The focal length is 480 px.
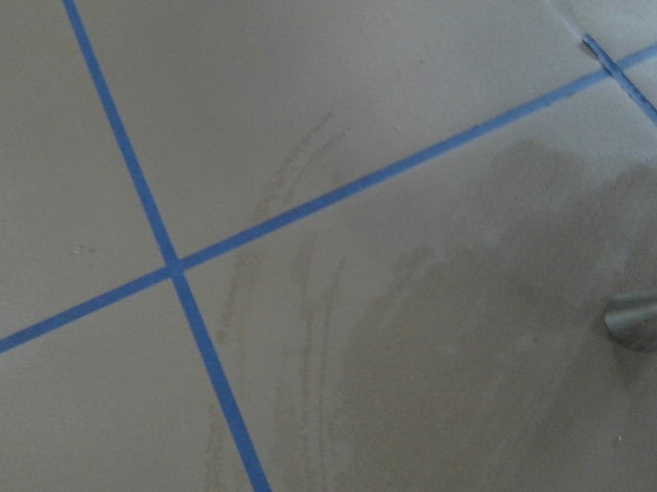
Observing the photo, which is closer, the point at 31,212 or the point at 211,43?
the point at 31,212

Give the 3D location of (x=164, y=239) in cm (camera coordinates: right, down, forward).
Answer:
(-12.5, -0.7, 36.3)

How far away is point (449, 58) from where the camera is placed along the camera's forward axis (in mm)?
418

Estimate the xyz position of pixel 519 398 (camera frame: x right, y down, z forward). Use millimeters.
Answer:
(126, 99, 314)

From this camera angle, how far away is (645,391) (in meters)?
0.314

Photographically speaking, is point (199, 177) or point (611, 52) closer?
point (199, 177)

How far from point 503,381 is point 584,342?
0.064 m

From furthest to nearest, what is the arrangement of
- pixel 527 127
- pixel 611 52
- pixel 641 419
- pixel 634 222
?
pixel 611 52 → pixel 527 127 → pixel 634 222 → pixel 641 419

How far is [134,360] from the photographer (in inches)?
13.01

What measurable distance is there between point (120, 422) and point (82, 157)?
0.215 meters

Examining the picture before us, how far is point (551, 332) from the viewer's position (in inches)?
12.97

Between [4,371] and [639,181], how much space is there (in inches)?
19.20

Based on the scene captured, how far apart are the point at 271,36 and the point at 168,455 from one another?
0.353 m

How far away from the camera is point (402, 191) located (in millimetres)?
372

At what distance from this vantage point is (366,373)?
1.059 feet

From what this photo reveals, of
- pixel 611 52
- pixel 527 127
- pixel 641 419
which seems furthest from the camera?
pixel 611 52

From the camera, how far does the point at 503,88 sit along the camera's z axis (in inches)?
15.94

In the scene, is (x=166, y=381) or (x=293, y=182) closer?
(x=166, y=381)

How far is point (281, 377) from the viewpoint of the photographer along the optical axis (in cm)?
32.4

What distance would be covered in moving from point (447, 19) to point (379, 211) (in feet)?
0.668

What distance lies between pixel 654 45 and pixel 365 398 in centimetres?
39.6

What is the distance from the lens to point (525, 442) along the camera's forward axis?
305mm

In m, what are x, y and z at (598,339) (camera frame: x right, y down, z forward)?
(0.185, 0.063, 0.327)
